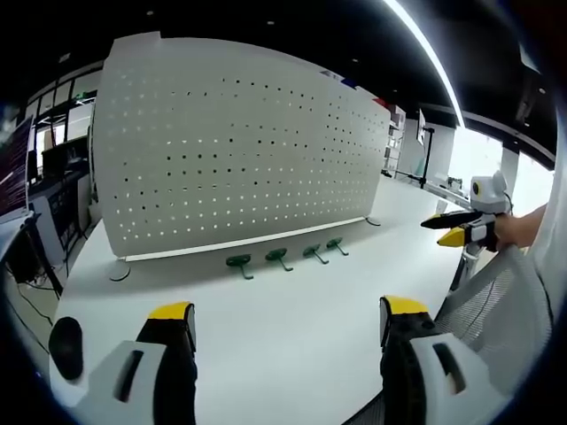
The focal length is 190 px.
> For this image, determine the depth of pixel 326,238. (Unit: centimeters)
44.4 cm or so.
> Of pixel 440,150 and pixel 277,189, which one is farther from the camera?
Pixel 440,150 is further away.
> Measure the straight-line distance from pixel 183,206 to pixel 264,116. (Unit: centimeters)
Roughly 20.9 cm.
